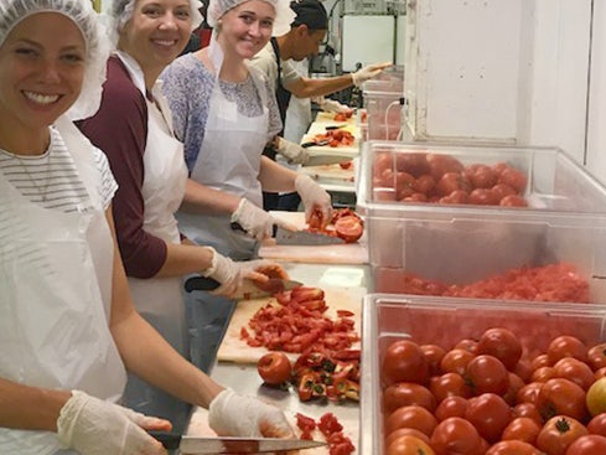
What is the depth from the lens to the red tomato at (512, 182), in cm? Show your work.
Edges: (499, 173), (526, 188)
True size across the view ≈ 11.1 cm
Apparent size = √((526 - 499)² + (188 - 173)²) = 31 px
Focal length ≈ 910 px
Depth = focal length × true size / apparent size = 910 × 11.1 / 31 = 325.8 cm
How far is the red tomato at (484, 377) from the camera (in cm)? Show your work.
Edges: (464, 374), (509, 374)
True size across the view ≈ 8.8 cm
Apparent size = 509 - 464 = 45 px
Depth = focal length × true size / apparent size = 910 × 8.8 / 45 = 178.0 cm
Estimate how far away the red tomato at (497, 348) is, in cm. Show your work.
Edges: (481, 335), (521, 357)
True size across the view ≈ 9.7 cm
Apparent size = √((521 - 481)² + (357 - 335)²) = 46 px
Depth = focal length × true size / apparent size = 910 × 9.7 / 46 = 191.9 cm
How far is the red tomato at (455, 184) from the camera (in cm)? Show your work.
Edges: (436, 189), (471, 189)
True size across the view ≈ 12.8 cm
Apparent size = 471 - 436 = 35 px
Depth = focal length × true size / apparent size = 910 × 12.8 / 35 = 332.8 cm
